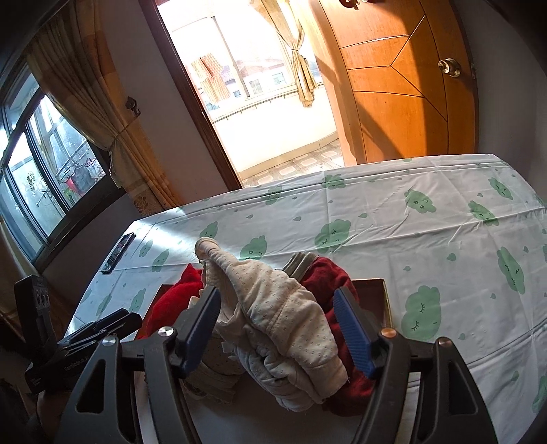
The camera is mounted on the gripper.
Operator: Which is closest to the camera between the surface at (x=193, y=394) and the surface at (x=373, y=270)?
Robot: surface at (x=193, y=394)
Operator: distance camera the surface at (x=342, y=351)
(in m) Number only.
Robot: 0.124
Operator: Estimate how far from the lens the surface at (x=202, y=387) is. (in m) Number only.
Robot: 0.138
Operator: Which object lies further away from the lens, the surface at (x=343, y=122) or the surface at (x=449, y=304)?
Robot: surface at (x=343, y=122)
